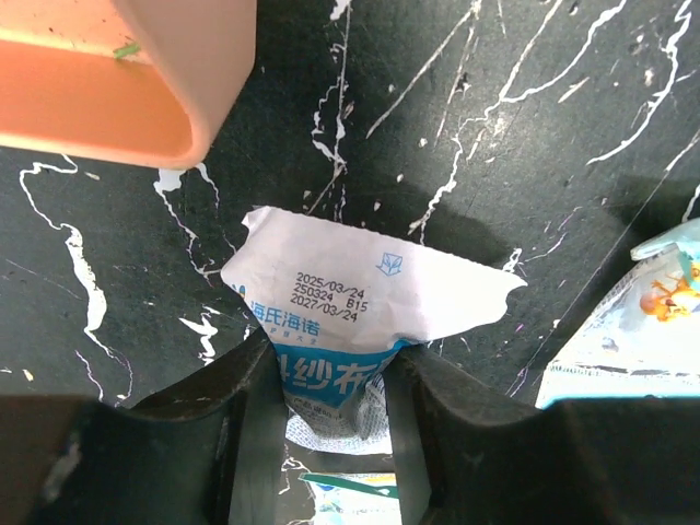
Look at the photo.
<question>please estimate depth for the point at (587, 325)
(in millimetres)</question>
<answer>About 139 millimetres</answer>
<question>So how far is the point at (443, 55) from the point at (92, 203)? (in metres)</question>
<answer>About 0.101 metres</answer>
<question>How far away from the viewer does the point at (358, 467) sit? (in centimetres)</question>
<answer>About 22.5 centimetres</answer>
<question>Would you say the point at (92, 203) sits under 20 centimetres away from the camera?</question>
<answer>Yes</answer>
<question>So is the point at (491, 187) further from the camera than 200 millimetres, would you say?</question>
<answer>No</answer>
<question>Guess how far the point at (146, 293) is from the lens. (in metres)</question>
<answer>About 0.144 metres</answer>
